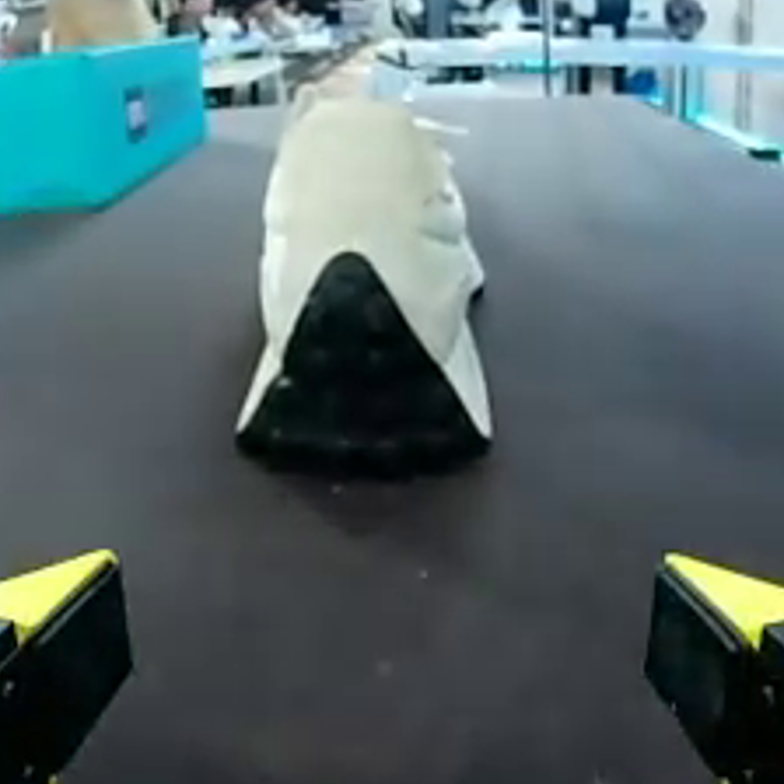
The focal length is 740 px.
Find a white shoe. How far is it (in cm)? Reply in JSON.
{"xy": [372, 376], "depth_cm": 23.7}
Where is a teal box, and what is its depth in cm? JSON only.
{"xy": [61, 131], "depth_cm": 59.7}
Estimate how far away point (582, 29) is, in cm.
307.5
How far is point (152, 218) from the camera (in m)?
0.581
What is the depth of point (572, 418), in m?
0.281
